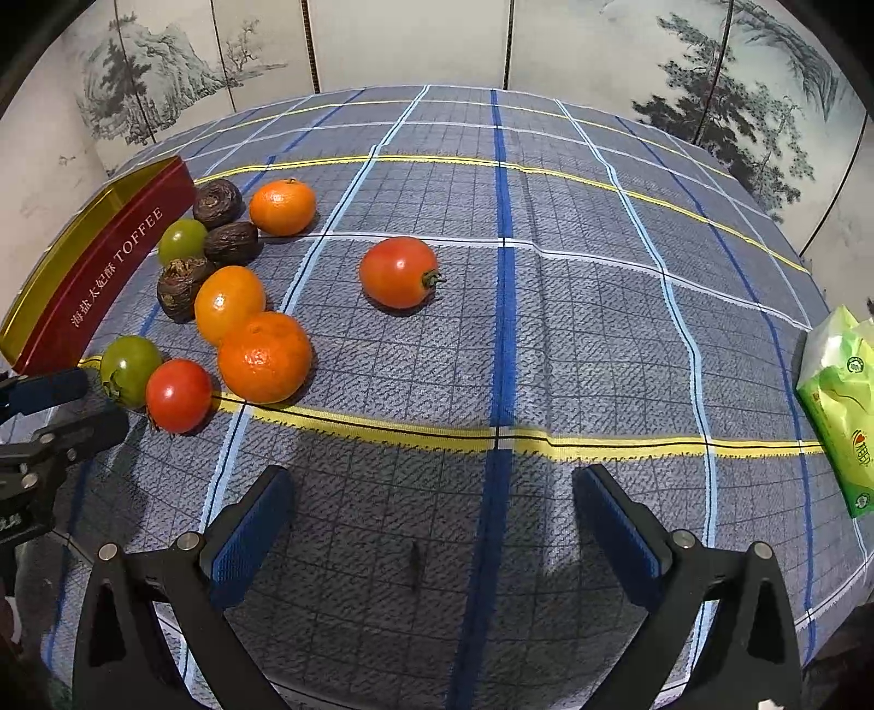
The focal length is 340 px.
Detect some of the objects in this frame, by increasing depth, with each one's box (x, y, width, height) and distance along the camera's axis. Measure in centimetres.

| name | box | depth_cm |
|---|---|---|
| red tomato | [145, 359, 67, 75] | 10.7 |
| red tomato | [359, 236, 85, 74] | 13.2 |
| dark brown dried fruit | [157, 257, 58, 66] | 14.0 |
| green tomato | [158, 218, 49, 48] | 15.2 |
| dark brown dried fruit | [204, 221, 55, 45] | 15.7 |
| dark brown dried fruit | [192, 179, 53, 51] | 18.4 |

